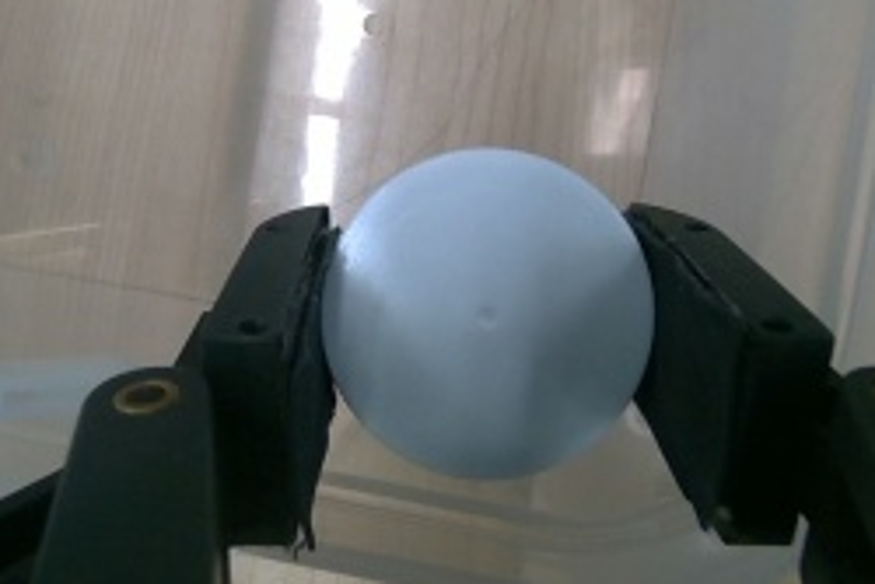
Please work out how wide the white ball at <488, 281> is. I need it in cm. Maybe 3.8 cm.
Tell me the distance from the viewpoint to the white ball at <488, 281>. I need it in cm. Close to 8.6 cm.
